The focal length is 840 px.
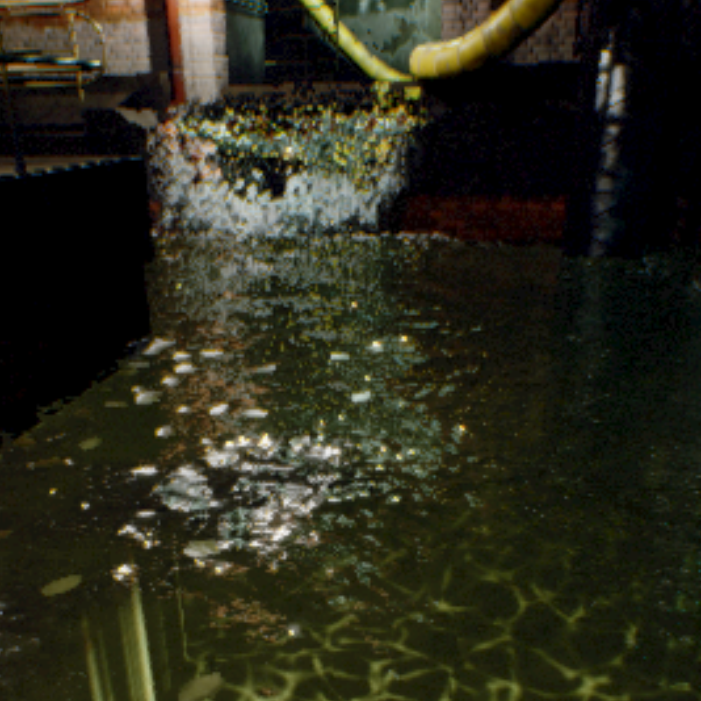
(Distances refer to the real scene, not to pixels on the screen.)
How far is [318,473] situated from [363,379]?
146 centimetres

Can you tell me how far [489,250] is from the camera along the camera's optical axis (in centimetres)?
1071

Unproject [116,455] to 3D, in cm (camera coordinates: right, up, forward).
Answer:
(-167, -77, 592)

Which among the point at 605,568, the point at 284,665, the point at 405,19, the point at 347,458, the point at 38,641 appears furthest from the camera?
the point at 405,19

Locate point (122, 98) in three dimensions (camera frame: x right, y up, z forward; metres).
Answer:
(-3.31, 3.45, 13.09)

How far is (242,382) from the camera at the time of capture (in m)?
11.9

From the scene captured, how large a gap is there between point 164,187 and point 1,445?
24.1 ft

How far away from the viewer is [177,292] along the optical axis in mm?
11553

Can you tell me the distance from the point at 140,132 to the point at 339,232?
2.70 m

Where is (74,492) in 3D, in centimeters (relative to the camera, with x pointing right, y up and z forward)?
(-179, -93, 531)

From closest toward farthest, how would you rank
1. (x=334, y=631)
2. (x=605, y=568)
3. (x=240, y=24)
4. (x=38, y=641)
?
1. (x=38, y=641)
2. (x=334, y=631)
3. (x=605, y=568)
4. (x=240, y=24)

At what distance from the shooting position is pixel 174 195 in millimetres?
11142

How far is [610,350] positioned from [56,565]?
6944 millimetres

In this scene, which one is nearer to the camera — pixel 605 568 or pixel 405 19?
pixel 605 568

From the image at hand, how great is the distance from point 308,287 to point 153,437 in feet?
16.9

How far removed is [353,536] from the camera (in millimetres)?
10837

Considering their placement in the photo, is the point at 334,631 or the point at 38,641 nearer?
the point at 38,641

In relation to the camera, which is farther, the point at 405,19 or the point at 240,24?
the point at 405,19

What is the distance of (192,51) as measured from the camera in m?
13.1

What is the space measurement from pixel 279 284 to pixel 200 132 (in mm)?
2384

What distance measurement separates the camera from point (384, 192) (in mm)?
10676

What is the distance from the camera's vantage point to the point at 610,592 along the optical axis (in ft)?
32.3

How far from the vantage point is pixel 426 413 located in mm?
11339
